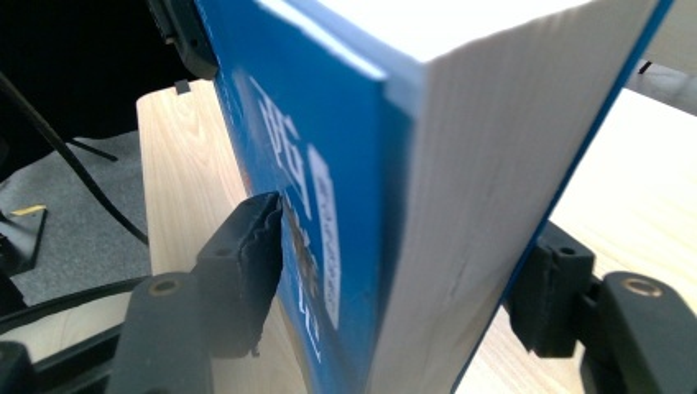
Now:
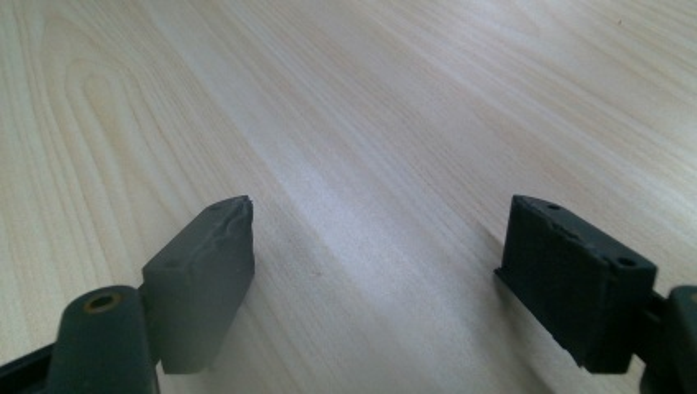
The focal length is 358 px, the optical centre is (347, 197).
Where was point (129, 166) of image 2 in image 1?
out of view
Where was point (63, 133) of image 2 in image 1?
out of view
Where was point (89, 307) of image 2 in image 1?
on the gripper
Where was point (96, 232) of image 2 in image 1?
out of view
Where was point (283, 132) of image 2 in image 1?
out of view
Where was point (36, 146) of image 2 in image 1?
out of view
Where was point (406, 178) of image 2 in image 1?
out of view
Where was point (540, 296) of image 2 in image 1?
on the gripper
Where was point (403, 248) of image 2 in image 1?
out of view
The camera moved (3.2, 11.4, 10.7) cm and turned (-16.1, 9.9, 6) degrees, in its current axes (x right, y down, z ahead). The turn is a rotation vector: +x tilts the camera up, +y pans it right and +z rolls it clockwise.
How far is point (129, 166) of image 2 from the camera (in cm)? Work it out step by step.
Match in image 1: out of view, so can't triangulate
Estimated depth: about 12.6 cm
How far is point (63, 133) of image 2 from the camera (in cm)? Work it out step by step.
Match in image 1: out of view, so can't triangulate
Estimated depth: about 13.3 cm
